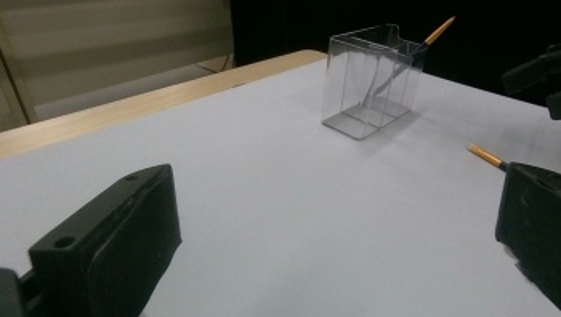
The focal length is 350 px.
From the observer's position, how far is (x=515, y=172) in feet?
0.28

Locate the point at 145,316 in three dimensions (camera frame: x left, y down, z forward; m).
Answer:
(0.077, 0.091, 0.204)

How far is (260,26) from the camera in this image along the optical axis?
1444mm

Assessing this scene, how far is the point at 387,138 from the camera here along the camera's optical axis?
38.9 cm

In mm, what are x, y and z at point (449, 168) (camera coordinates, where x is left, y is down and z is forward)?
(-172, 11, 342)

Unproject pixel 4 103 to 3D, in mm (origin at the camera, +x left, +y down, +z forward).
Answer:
(952, -192, 1256)

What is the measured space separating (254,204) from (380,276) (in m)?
0.11

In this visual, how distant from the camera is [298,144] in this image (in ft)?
1.21

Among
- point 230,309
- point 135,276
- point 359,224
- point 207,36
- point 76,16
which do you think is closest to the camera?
point 135,276

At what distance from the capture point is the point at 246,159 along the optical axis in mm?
344

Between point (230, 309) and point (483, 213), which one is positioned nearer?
point (230, 309)

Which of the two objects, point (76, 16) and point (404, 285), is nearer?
point (404, 285)

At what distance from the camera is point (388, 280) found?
22.7 centimetres

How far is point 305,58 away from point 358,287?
21.02 inches

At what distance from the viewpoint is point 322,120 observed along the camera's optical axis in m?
0.41

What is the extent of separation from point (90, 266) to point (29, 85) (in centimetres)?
153.0

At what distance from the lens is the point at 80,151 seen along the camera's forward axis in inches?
13.46

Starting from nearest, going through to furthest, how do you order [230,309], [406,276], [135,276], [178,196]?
[135,276] → [230,309] → [406,276] → [178,196]

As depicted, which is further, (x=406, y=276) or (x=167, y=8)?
(x=167, y=8)

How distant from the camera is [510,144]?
38.7 cm

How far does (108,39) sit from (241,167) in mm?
1363

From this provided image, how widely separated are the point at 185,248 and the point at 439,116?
1.175 feet

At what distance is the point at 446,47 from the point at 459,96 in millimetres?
532
